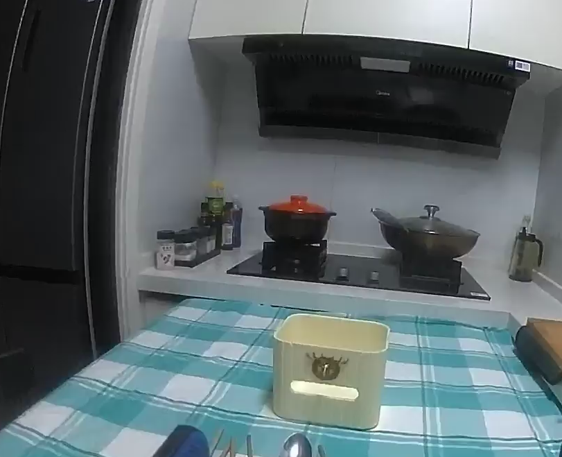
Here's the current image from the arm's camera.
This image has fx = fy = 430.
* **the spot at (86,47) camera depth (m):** 1.107
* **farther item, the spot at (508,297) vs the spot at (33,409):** spot at (508,297)
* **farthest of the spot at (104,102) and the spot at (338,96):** spot at (338,96)
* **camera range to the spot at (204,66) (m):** 1.455
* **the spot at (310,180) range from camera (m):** 1.623
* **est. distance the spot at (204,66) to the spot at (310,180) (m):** 0.595
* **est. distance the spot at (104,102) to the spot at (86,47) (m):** 0.225
